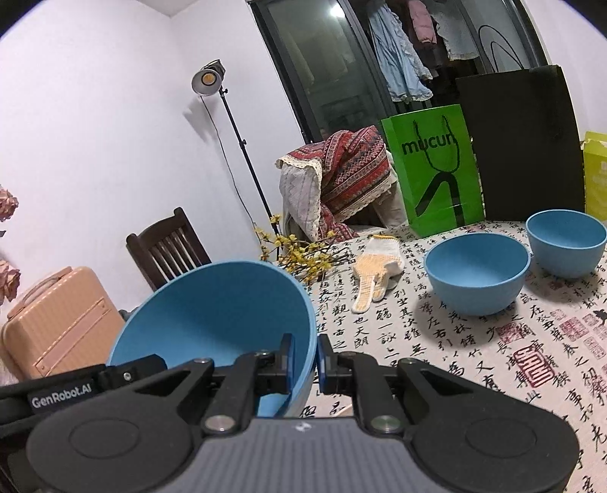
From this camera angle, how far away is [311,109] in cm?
178.1

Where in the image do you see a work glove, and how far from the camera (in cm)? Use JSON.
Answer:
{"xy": [373, 270], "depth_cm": 50.7}

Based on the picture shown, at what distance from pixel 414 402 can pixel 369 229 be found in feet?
3.893

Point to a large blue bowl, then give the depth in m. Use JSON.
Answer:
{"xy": [216, 311], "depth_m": 0.207}

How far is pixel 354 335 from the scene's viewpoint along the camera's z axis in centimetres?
39.3

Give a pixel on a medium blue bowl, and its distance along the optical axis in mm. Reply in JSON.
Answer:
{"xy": [475, 277], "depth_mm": 376}

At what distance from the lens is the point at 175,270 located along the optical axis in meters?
1.097

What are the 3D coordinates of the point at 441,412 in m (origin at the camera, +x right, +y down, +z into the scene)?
(0.033, 0.033, 0.055)

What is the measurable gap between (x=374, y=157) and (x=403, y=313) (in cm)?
85.6

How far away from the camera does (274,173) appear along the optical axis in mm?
1815

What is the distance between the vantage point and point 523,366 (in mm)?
225

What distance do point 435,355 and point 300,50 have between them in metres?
2.183

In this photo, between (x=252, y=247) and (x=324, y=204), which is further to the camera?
(x=252, y=247)

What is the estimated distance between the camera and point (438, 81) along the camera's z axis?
208.5 centimetres

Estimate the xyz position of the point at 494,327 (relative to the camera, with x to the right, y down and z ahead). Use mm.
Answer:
(239, 68, 293)

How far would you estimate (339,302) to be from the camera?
0.486 metres

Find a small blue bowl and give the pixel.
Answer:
(566, 242)

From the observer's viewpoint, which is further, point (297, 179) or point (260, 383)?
point (297, 179)

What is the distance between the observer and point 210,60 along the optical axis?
151.1 cm

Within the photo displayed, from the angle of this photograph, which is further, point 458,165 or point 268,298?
point 458,165

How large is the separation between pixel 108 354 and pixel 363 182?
3.454 ft
